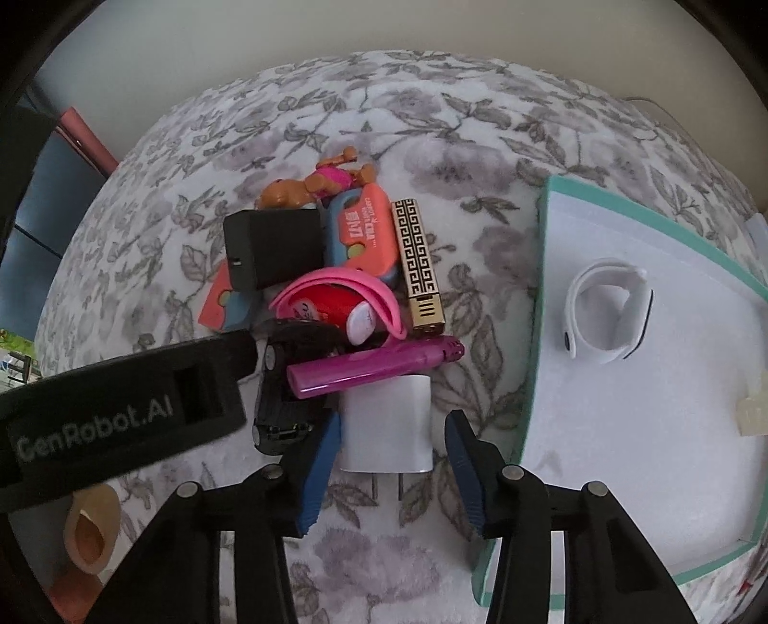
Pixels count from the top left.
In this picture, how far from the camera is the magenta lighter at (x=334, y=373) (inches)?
Roughly 4.4in.

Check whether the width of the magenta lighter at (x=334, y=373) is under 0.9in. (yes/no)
Yes.

